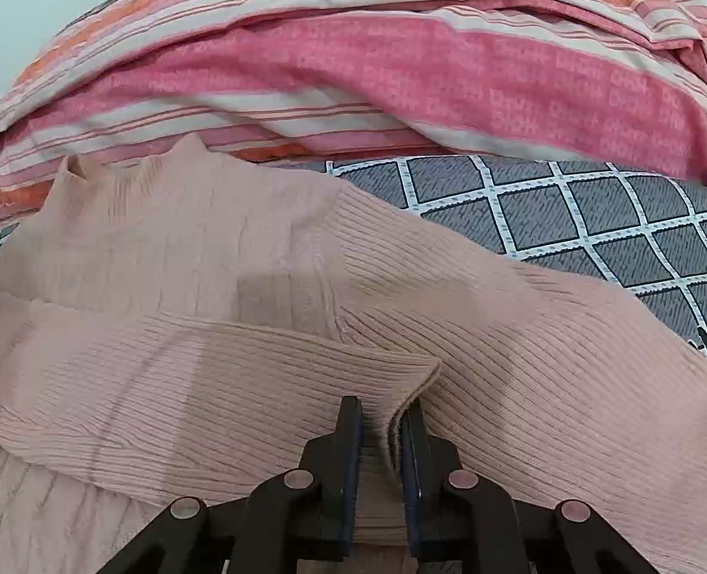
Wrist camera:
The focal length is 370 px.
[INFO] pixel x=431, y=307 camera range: 137 mm
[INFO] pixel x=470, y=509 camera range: 62 mm
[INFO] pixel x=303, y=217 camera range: 180 mm
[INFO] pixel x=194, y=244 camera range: 182 mm
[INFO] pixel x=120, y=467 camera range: 106 mm
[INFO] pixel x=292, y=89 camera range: 207 mm
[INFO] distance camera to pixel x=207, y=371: 132 mm
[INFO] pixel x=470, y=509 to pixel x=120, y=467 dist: 124 mm
